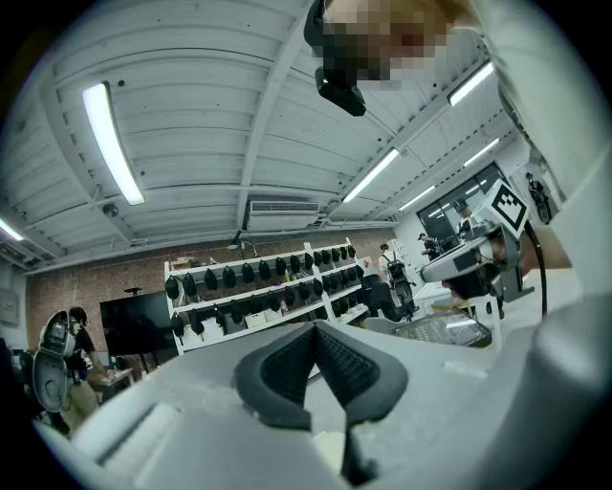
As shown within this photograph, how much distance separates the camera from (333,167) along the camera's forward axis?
2.008 meters

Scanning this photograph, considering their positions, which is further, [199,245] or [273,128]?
[199,245]

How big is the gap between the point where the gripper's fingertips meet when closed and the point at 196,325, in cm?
172.2

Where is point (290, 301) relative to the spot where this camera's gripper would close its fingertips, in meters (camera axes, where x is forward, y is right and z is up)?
(1.653, -0.245, -0.638)

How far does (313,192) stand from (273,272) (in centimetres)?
145.7

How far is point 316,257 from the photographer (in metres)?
2.201

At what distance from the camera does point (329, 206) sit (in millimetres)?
3039

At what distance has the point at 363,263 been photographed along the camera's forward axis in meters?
2.697

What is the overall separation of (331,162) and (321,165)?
15.1cm

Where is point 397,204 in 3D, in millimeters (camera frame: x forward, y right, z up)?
(3829, 2638, 1294)

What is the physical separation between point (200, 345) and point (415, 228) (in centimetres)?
604.2

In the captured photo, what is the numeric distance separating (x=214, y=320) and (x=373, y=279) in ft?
6.603

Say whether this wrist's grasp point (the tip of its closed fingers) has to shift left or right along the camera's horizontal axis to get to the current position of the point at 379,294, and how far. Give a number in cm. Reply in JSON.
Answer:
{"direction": "right", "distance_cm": 94.3}

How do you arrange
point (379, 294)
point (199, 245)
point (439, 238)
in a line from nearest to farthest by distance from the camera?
point (379, 294) < point (199, 245) < point (439, 238)

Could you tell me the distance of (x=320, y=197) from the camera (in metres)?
2.686

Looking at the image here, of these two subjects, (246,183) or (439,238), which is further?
(439,238)

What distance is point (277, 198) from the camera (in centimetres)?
231.9

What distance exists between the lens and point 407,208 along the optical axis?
4168mm

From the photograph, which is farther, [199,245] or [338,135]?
[199,245]

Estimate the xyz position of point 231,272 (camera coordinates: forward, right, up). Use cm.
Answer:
(155.3, -89.5, -28.7)

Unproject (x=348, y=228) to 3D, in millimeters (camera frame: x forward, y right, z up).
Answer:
(3623, 1021, 498)

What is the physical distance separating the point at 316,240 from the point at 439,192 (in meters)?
4.407

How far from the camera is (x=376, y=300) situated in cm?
183.4

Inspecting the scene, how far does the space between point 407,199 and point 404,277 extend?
2711mm

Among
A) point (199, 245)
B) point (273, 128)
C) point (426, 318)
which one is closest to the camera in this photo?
point (426, 318)

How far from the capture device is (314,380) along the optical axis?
1.539 m

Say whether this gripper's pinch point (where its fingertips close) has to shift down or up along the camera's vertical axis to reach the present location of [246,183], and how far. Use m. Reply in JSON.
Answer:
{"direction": "up", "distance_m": 0.835}
